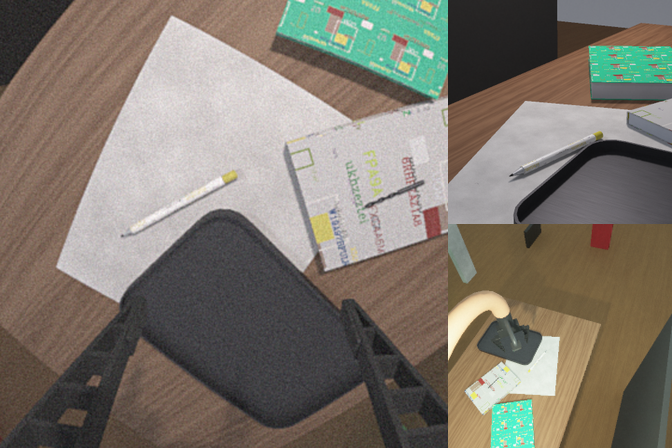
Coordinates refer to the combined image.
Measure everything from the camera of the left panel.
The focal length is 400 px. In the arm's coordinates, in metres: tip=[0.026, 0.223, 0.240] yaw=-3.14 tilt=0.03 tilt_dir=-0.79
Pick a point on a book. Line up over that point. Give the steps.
Book: at (390, 166)
Going straight down, the gripper lands at: (251, 167)
Error right in the image ≈ 0.133 m
Error up in the image ≈ 0.012 m
Image right, in the arm's axes = (cos(yaw), sin(yaw)) = (cos(-3.14), sin(-3.14)) = (-1.000, -0.002)
Image up, in the arm's axes = (-sin(yaw), cos(yaw)) = (0.002, -1.000)
Move = error right * image right + error up * image up = 0.133 * (-1.000, -0.002) + 0.012 * (0.002, -1.000) = (-0.133, -0.012) m
Goal = tip + move = (0.026, 0.223) + (-0.133, -0.012) = (-0.107, 0.211) m
Distance to move = sqrt((-0.133)^2 + (-0.012)^2) = 0.134 m
Lined up before moving (within 0.02 m)? 0.134 >= 0.02, so no
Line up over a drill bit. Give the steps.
Drill bit: at (399, 192)
Going straight down, the gripper lands at: (251, 167)
Error right in the image ≈ 0.145 m
Error up in the image ≈ -0.013 m
Image right, in the arm's axes = (cos(yaw), sin(yaw)) = (cos(-3.14), sin(-3.14)) = (-1.000, -0.002)
Image up, in the arm's axes = (-sin(yaw), cos(yaw)) = (0.002, -1.000)
Move = error right * image right + error up * image up = 0.145 * (-1.000, -0.002) + (-0.013) * (0.002, -1.000) = (-0.145, 0.013) m
Goal = tip + move = (0.026, 0.223) + (-0.145, 0.013) = (-0.119, 0.236) m
Distance to move = sqrt((-0.145)^2 + 0.013^2) = 0.146 m
Lined up before moving (within 0.02 m)? 0.146 >= 0.02, so no
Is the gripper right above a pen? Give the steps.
Pen: at (182, 202)
Going straight down, the gripper lands at: (251, 167)
Error right in the image ≈ -0.068 m
Error up in the image ≈ -0.034 m
Image right, in the arm's axes = (cos(yaw), sin(yaw)) = (cos(-3.14), sin(-3.14)) = (-1.000, -0.002)
Image up, in the arm's axes = (-sin(yaw), cos(yaw)) = (0.002, -1.000)
Move = error right * image right + error up * image up = -0.068 * (-1.000, -0.002) + (-0.034) * (0.002, -1.000) = (0.068, 0.034) m
Goal = tip + move = (0.026, 0.223) + (0.068, 0.034) = (0.094, 0.257) m
Distance to move = sqrt(0.068^2 + 0.034^2) = 0.076 m
Lined up (within 0.02 m)? 0.076 >= 0.02, so no
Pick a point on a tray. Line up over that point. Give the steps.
Tray: at (246, 322)
Going straight down, the gripper lands at: (251, 167)
Error right in the image ≈ -0.001 m
Error up in the image ≈ -0.178 m
Image right, in the arm's axes = (cos(yaw), sin(yaw)) = (cos(-3.14), sin(-3.14)) = (-1.000, -0.002)
Image up, in the arm's axes = (-sin(yaw), cos(yaw)) = (0.002, -1.000)
Move = error right * image right + error up * image up = -0.001 * (-1.000, -0.002) + (-0.178) * (0.002, -1.000) = (0.001, 0.178) m
Goal = tip + move = (0.026, 0.223) + (0.001, 0.178) = (0.027, 0.401) m
Distance to move = sqrt(0.001^2 + 0.178^2) = 0.178 m
Lined up before moving (within 0.02 m)? 0.178 >= 0.02, so no
